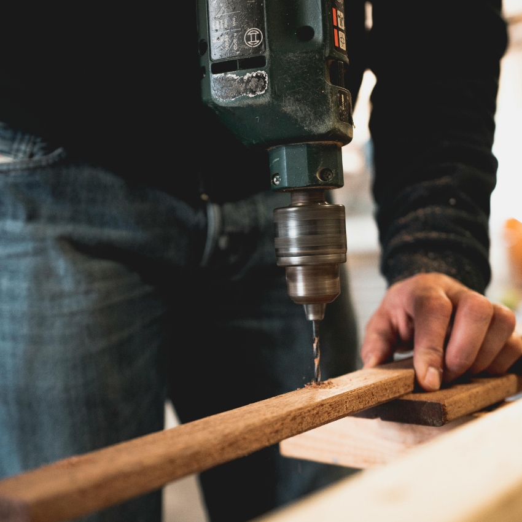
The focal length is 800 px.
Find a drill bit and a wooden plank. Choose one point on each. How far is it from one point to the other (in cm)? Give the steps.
Drill bit: at (316, 352), depth ≈ 50.5 cm
Wooden plank: at (362, 441), depth ≈ 52.5 cm
Offset across the image ≈ 6.8 cm
Depth offset = 52.5 - 50.5 = 2.0 cm
Distance = √(offset across the image² + depth offset²) = √(6.8² + 2.0²) = 7.1 cm
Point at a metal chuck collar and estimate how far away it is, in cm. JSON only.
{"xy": [311, 249], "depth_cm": 46.1}
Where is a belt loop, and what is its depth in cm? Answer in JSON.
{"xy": [211, 231], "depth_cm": 58.9}
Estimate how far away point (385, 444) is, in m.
0.519
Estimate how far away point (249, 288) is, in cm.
63.3
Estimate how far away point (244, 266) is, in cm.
61.3
